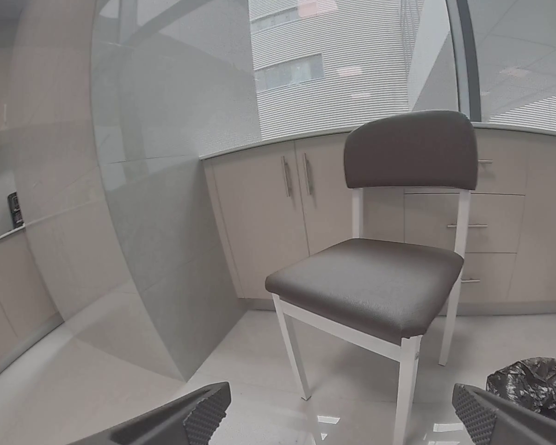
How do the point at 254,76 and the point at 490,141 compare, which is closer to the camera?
point at 490,141
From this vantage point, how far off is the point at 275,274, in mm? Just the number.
545
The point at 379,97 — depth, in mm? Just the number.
1166
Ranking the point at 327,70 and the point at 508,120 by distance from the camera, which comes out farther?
point at 327,70
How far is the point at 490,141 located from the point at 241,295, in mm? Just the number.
1228
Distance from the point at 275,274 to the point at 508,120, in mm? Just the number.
1349
